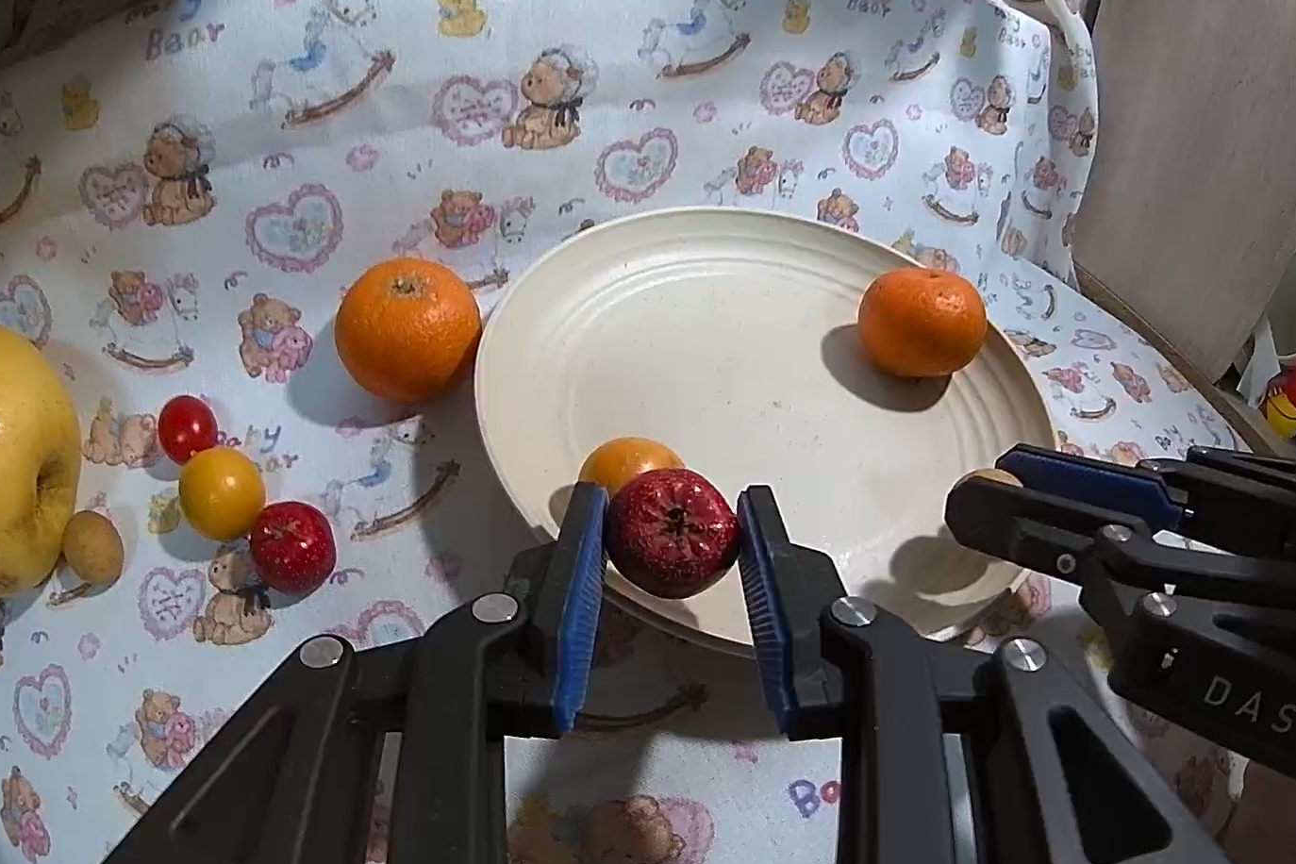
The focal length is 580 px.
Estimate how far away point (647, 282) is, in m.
0.23
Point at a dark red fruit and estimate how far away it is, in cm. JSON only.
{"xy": [289, 536], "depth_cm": 12.2}
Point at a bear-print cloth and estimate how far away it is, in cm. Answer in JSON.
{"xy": [477, 92], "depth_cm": 16.9}
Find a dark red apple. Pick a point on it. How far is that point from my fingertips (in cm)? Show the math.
Where the fingertips would meet: pixel (664, 501), depth ≈ 13.1 cm
Dark red apple: pixel (671, 531), depth ≈ 10.7 cm
Ahead = object depth - fingertip depth = 10.7 - 13.1 = -2.4 cm
Right of the fingertips ≈ 0.1 cm
Down from the fingertips ≈ 0.0 cm
Straight-line distance = √(ahead² + right² + down²) = √((-2.4)² + 0.1² + 0.0²) = 2.4 cm
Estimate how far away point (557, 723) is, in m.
0.07
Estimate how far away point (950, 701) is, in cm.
6.2
